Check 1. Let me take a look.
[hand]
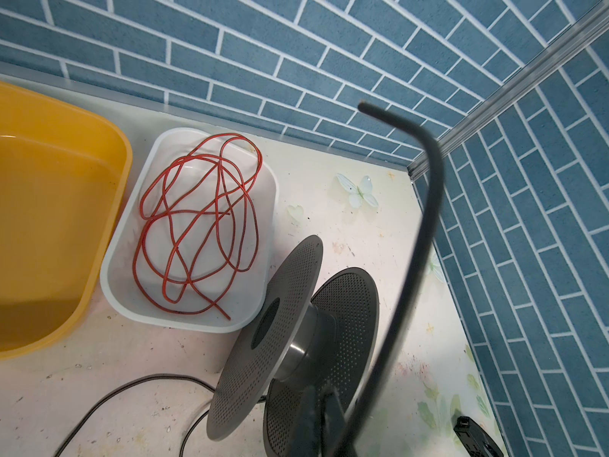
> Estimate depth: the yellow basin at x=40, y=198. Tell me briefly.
310 mm, roughly.
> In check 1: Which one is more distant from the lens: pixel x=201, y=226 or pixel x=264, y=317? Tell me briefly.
My answer is pixel x=201, y=226.
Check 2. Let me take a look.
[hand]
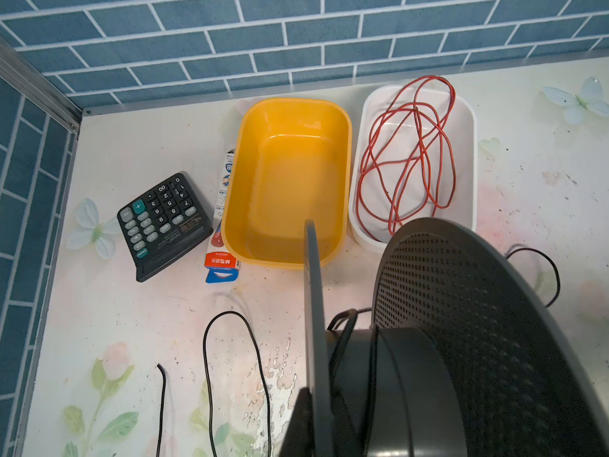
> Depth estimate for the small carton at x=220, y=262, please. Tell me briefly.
About 381 mm from the camera.
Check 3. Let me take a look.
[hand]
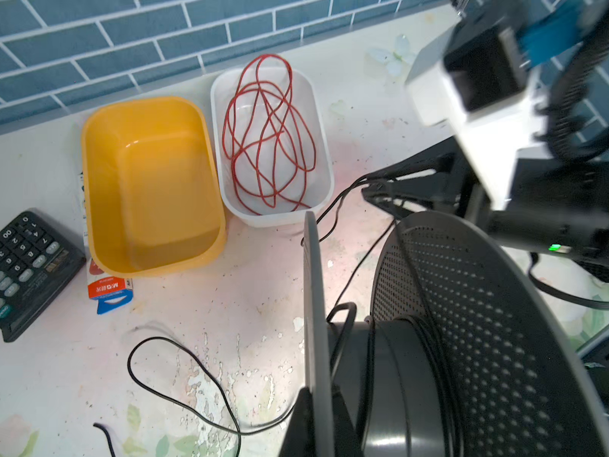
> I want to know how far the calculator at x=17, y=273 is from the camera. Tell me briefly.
The depth is 357 mm.
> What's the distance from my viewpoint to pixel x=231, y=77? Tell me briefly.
Approximately 437 mm.
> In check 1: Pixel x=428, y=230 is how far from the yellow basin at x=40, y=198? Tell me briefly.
I get 410 mm.
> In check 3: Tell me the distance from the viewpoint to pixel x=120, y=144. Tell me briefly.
It's roughly 433 mm from the lens.
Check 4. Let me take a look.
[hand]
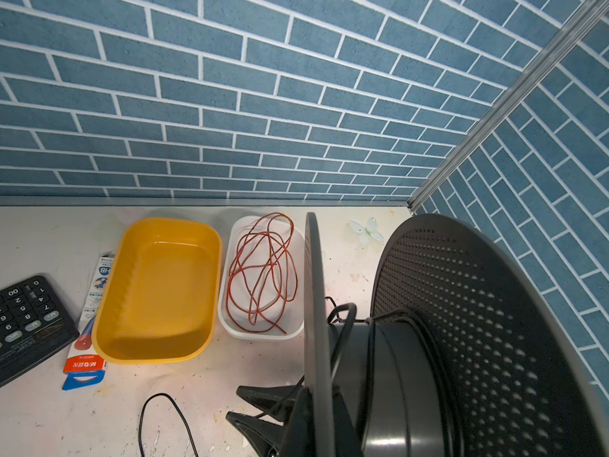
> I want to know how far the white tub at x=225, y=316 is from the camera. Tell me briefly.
465 mm.
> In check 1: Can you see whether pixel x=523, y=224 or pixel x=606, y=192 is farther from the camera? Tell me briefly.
The more distant is pixel x=523, y=224.
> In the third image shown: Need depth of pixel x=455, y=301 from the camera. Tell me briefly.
About 104 mm.
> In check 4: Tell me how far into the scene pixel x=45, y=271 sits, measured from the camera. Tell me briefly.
I'd estimate 457 mm.
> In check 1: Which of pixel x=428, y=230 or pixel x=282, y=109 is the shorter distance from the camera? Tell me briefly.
Pixel x=428, y=230 is closer.
